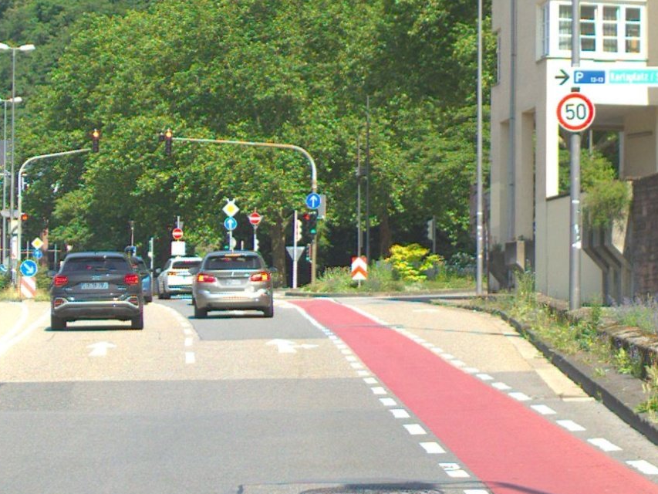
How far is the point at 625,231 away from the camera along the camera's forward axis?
62.4 metres

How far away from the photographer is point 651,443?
1921cm

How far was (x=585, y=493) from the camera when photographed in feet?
51.4

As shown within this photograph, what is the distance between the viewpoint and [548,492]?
1577cm

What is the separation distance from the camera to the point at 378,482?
16329 millimetres

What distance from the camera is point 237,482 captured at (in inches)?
651

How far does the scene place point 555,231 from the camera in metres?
74.9

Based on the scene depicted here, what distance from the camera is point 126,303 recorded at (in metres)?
49.7

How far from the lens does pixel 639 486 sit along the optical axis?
52.7ft
